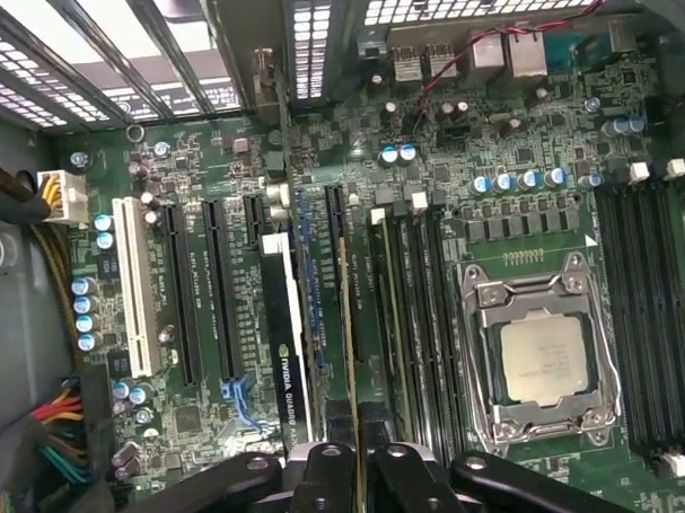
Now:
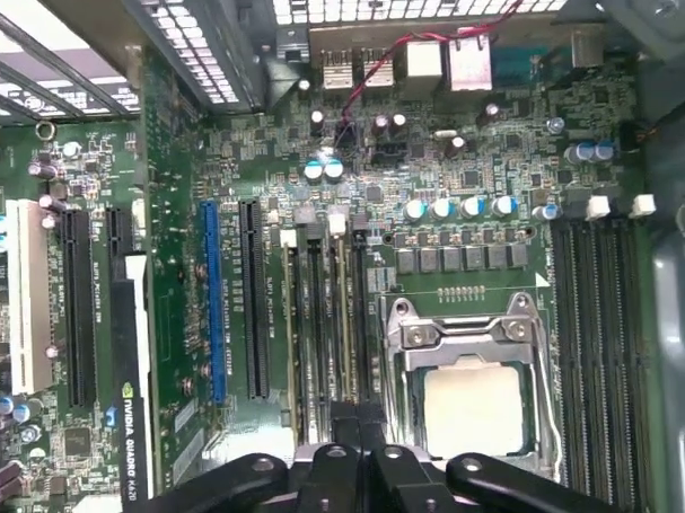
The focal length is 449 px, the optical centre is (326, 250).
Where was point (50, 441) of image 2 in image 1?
[162, 421]
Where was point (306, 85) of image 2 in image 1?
[378, 79]
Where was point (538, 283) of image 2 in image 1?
[588, 243]
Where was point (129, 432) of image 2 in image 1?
[287, 387]
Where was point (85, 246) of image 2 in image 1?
[183, 237]
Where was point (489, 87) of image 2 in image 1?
[545, 73]
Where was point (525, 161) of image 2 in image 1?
[568, 137]
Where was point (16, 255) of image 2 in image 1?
[125, 248]
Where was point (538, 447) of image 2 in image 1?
[600, 385]
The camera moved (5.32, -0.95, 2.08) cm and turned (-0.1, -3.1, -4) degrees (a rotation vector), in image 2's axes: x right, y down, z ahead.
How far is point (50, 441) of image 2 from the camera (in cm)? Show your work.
In image 1: (162, 421)
Lens distortion: small
Without the rotation = (162, 421) rotated by (0.1, 3.1, 4) degrees = (178, 406)
Parallax in x = 178 − 50 = 128 px
Pixels from centre = 178 − 326 = -148 px
Depth = (focal length × move right − pixels from centre × move ahead) / parallax = (449 × 5.32 − (-148) × 2.08) / 128 = (2388.68 − (-307.84)) / 128 = 2696.52 / 128 = 21.1 cm
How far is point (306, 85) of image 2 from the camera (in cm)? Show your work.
In image 1: (378, 79)
Lens distortion: small
Without the rotation = (378, 79) rotated by (0.1, 3.1, 4) degrees = (415, 82)
Parallax in x = 415 − 306 = 109 px
Pixels from centre = 415 − 326 = 89 px
Depth = (focal length × move right − pixels from centre × move ahead) / parallax = (449 × 5.32 − 89 × 2.08) / 109 = (2388.68 − 185.12) / 109 = 2203.56 / 109 = 20.2 cm
